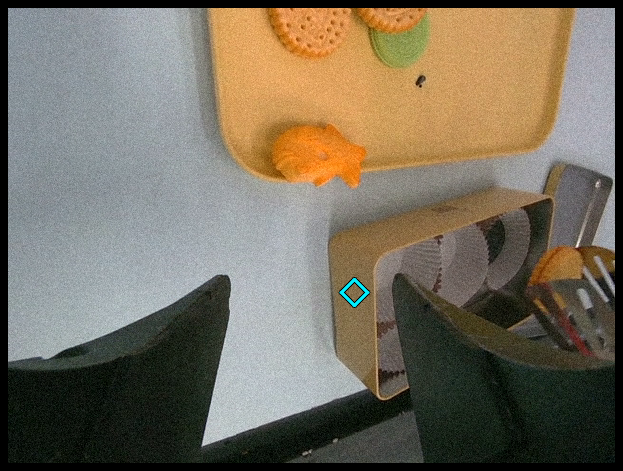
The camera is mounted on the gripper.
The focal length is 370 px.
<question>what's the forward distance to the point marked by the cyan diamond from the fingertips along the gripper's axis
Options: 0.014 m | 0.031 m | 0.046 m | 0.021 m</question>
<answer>0.046 m</answer>
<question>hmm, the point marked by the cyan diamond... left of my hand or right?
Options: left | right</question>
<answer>right</answer>
